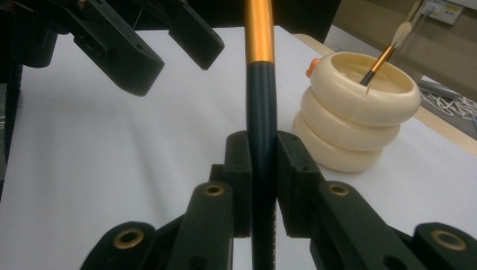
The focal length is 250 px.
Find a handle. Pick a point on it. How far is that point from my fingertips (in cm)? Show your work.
Where the fingertips would meet: pixel (257, 149), depth ≈ 11.2 cm
Handle: pixel (261, 129), depth ≈ 8.5 cm
Forward = object depth - fingertip depth = 8.5 - 11.2 = -2.7 cm
Right of the fingertips ≈ -0.1 cm
Down from the fingertips ≈ -0.8 cm
Total distance = √(forward² + right² + down²) = √((-2.7)² + (-0.1)² + (-0.8)²) = 2.8 cm
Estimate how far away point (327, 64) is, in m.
0.233
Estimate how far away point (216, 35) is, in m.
0.168
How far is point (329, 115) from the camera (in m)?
0.233
